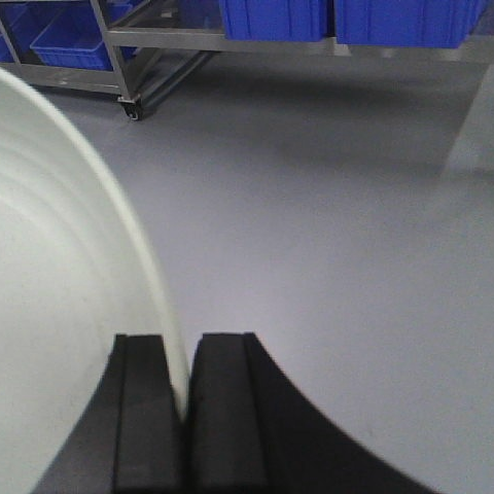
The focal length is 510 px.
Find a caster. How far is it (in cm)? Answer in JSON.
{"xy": [132, 108], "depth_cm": 212.9}
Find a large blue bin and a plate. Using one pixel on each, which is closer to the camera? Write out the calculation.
Large blue bin: pixel (249, 20), depth ≈ 150.2 cm
Plate: pixel (6, 261), depth ≈ 17.4 cm
Compare the depths: 17.4 < 150.2
Closer: plate
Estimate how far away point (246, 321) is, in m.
1.285
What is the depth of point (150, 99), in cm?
221.8
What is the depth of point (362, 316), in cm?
121.1
